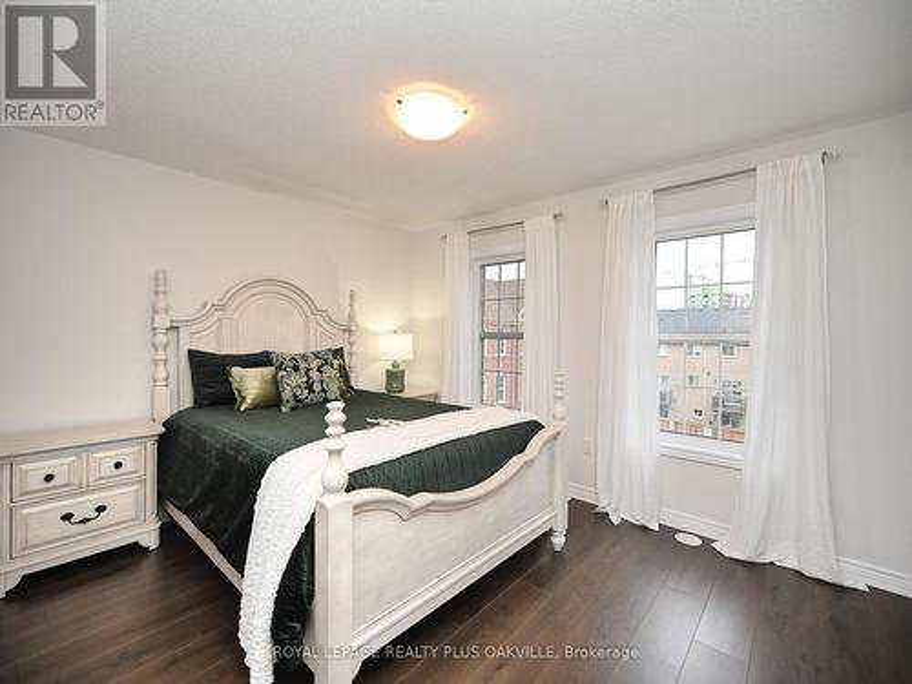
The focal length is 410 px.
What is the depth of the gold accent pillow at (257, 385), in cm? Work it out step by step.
Edges: (231, 387), (278, 388)
Physical size: about 30.6 cm
Size in the image = sqrt((278 - 231)^2 + (388 - 387)^2) = 47 px
Distance = focal length * physical size / size in the image = 410 * 30.6 / 47 = 266.9 cm
